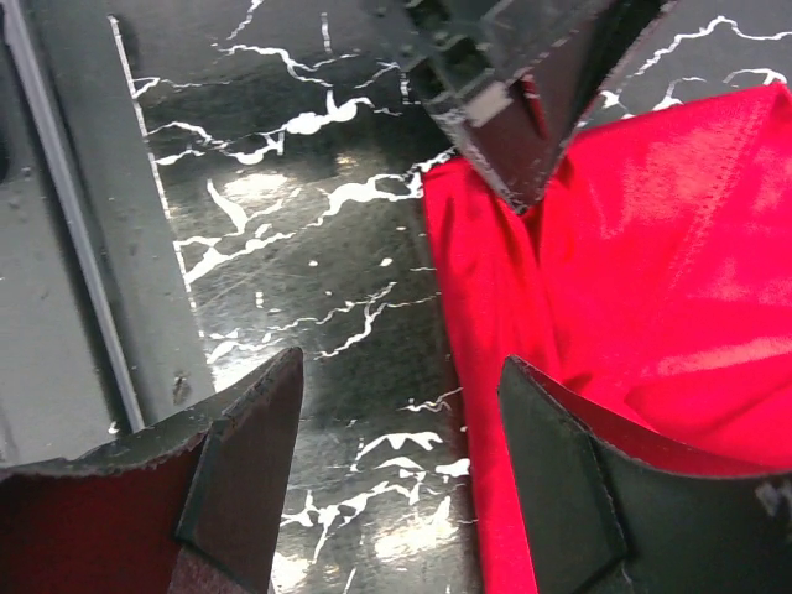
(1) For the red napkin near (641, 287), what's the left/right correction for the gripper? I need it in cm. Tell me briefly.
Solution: About 9.8 cm right, I think.
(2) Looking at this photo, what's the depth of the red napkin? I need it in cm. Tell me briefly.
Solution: Roughly 19.2 cm.
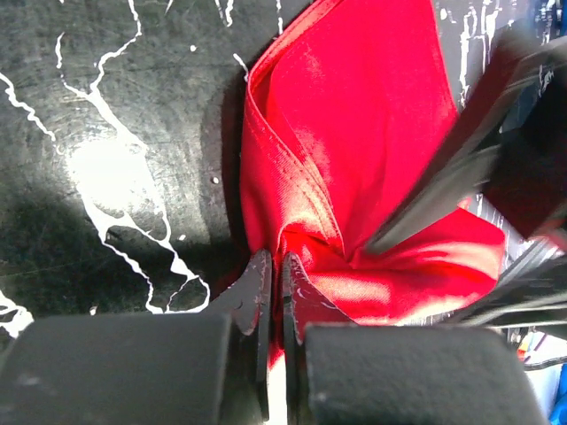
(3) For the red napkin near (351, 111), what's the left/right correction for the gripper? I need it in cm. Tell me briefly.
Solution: About 3.7 cm right, I think.
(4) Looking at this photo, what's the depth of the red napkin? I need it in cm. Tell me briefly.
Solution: Roughly 18.6 cm.
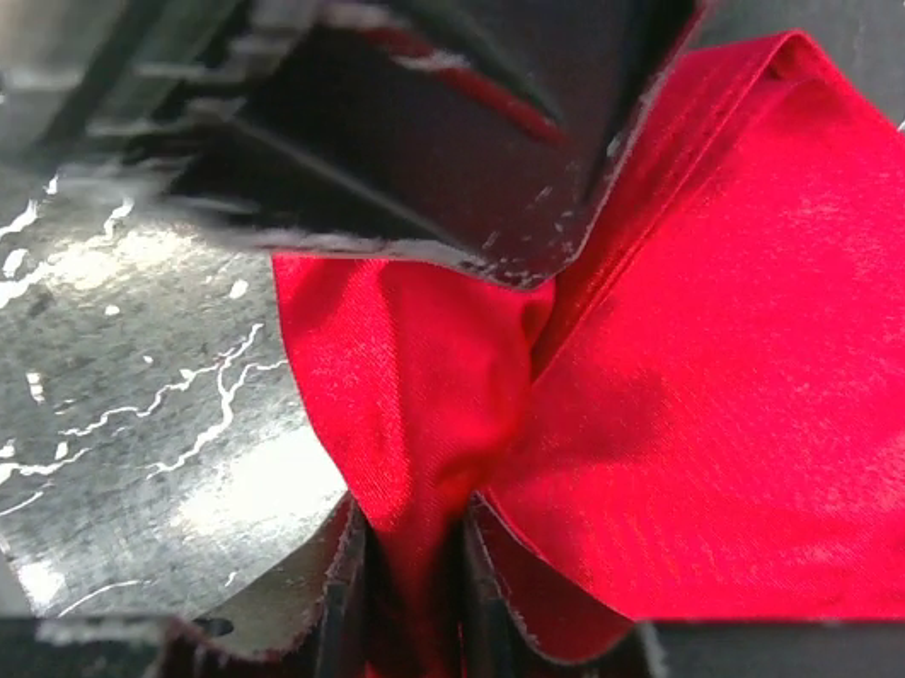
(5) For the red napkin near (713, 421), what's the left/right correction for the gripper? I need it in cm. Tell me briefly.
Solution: About 6.6 cm right, I think.
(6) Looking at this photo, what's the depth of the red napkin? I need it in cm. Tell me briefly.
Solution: Roughly 14.7 cm.
